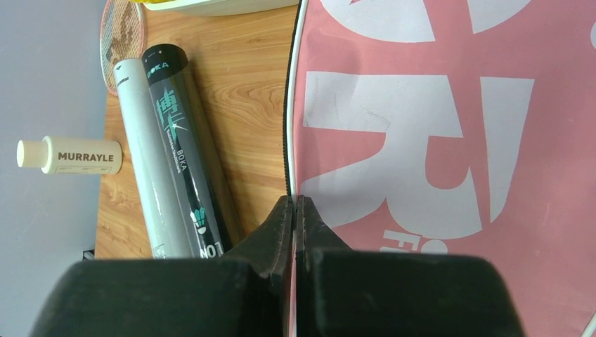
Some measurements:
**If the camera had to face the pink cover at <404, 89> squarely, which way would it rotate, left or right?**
Right

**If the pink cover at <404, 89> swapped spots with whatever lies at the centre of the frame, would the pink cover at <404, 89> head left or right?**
Left

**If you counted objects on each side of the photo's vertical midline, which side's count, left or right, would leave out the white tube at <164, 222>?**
Right

